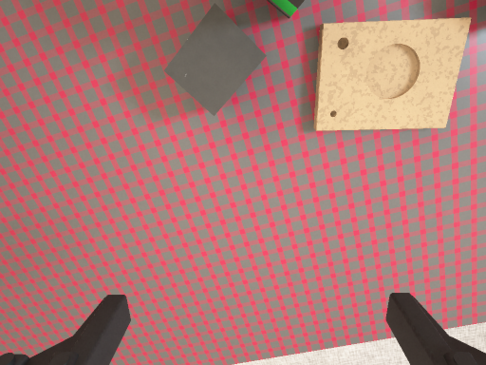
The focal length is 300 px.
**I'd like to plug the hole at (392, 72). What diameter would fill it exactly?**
about 4 cm

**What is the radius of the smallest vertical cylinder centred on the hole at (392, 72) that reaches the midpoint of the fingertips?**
about 12 cm

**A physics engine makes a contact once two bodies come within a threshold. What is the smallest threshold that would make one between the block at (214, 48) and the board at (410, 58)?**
about 4 cm

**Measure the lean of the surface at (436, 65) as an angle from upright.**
about 90°

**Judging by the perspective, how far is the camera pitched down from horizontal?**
about 67°

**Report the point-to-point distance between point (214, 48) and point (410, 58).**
about 14 cm

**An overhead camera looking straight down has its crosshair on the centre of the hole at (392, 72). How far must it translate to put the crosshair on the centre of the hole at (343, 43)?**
about 4 cm

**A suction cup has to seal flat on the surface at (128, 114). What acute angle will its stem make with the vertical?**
about 0°

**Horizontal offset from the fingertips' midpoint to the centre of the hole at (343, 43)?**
about 11 cm

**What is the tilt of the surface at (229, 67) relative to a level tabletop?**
about 0°

